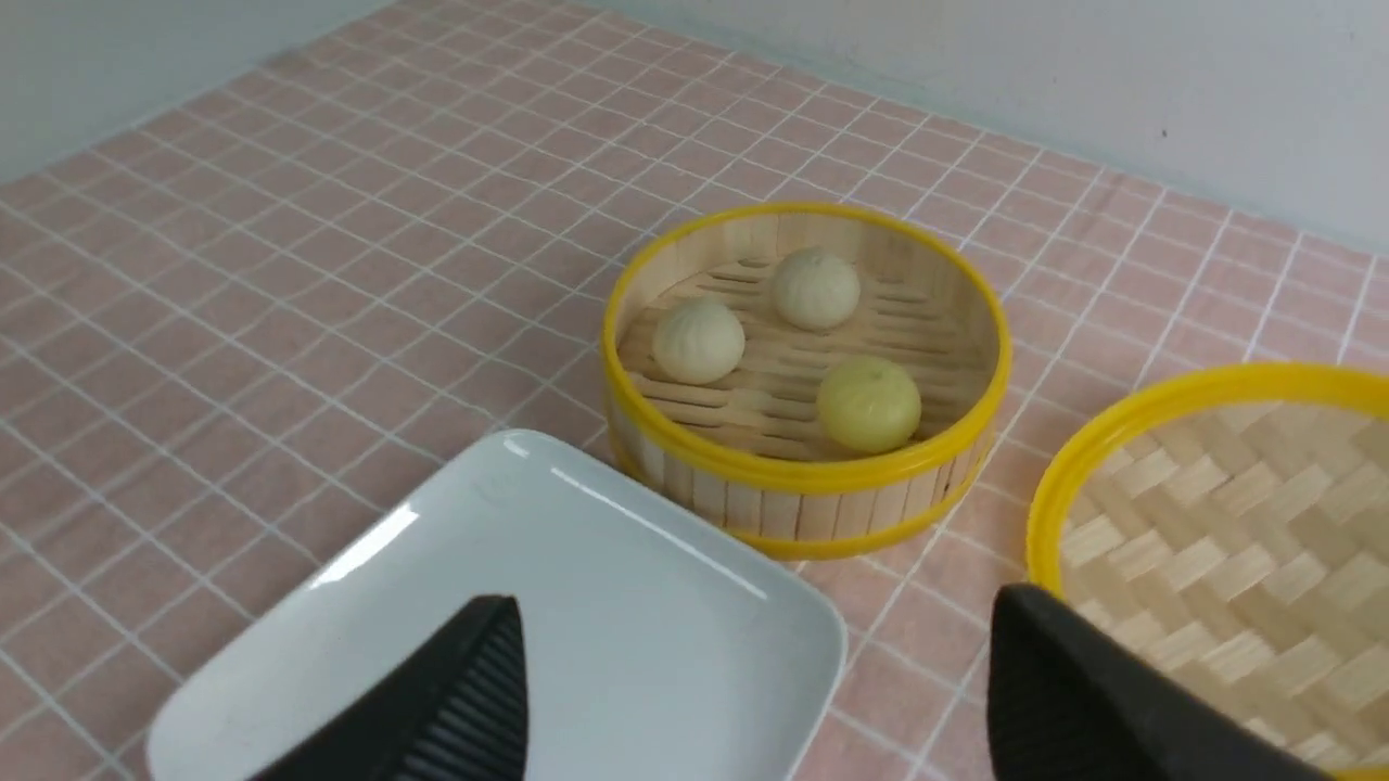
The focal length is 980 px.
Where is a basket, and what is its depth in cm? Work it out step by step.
Location: (750, 489)
Edge pixels: (607, 381), (1006, 381)
Size in the image = 1006 - 607 = 399 px
Real size ~ 20.3 cm
Depth = focal length * real size / size in the image = 980 * 20.3 / 399 = 49.9 cm
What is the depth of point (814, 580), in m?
0.50
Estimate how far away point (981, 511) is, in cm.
52.5
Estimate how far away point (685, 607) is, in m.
0.48
